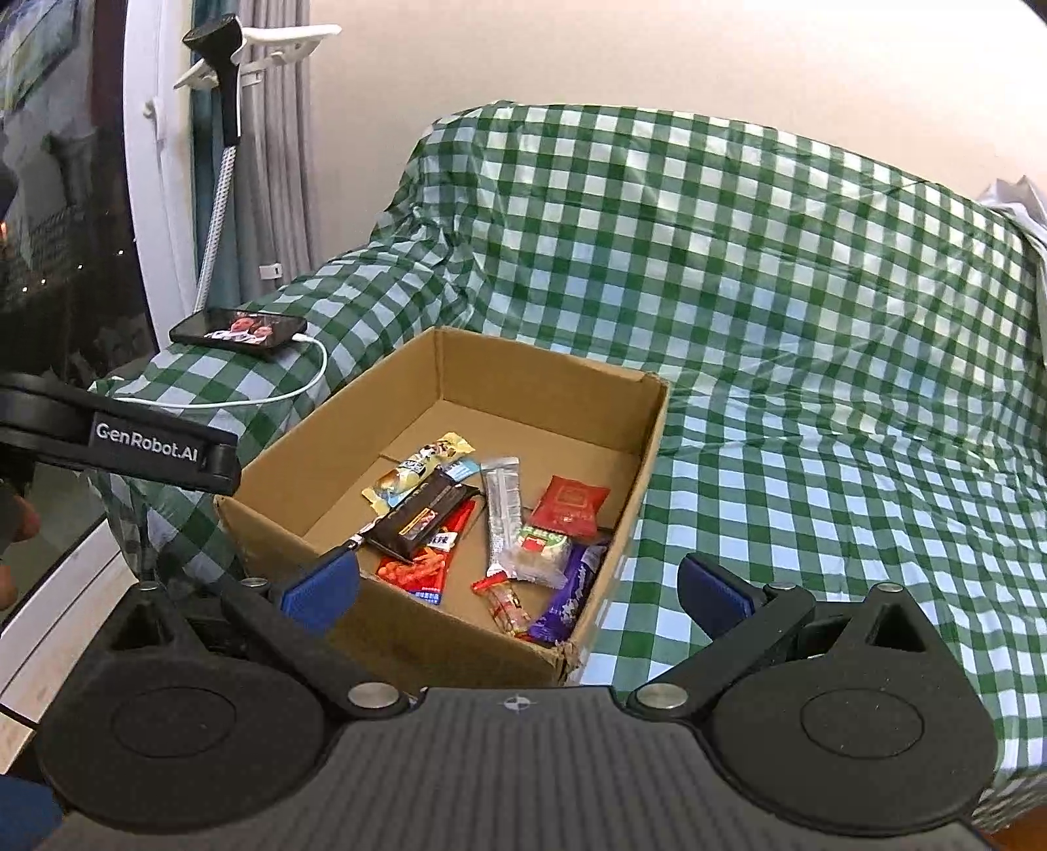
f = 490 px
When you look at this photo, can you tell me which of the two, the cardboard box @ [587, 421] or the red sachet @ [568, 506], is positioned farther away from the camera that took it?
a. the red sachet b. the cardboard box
b. the cardboard box
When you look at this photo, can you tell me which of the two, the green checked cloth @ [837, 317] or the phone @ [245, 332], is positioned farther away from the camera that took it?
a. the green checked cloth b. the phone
a. the green checked cloth
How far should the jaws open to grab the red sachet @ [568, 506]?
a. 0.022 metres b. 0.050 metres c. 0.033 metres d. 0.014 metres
b. 0.050 metres
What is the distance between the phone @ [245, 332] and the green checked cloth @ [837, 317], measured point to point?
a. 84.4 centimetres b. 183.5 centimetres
a. 84.4 centimetres
